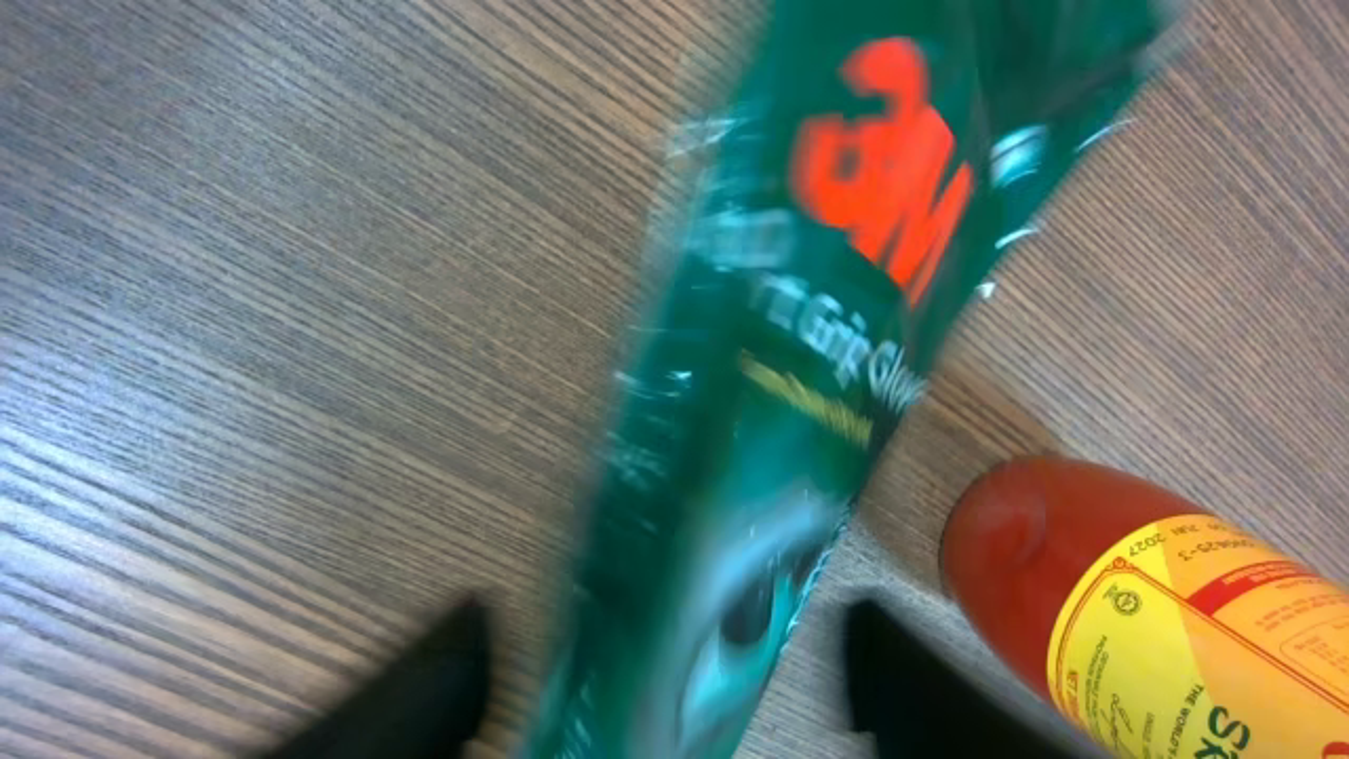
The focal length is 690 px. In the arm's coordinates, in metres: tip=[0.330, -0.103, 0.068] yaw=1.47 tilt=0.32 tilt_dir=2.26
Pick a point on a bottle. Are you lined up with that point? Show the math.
Bottle: pixel (1168, 629)
Going straight down, the gripper lands at: (598, 437)
Offset right in the image ≈ 0.105 m
Offset up in the image ≈ -0.025 m
Image right, in the arm's axes = (cos(yaw), sin(yaw)) = (cos(1.47), sin(1.47)) = (0.101, 0.995)
Image up, in the arm's axes = (-sin(yaw), cos(yaw)) = (-0.995, 0.101)
Move = offset right * image right + offset up * image up = 0.105 * (0.101, 0.995) + (-0.025) * (-0.995, 0.101) = (0.035, 0.102) m
Target = tip + move = (0.330, -0.103) + (0.035, 0.102) = (0.365, -0.001) m
Distance to move = sqrt(0.035^2 + 0.102^2) = 0.108 m
Lined up (within 0.02 m)? 0.108 >= 0.02, so no
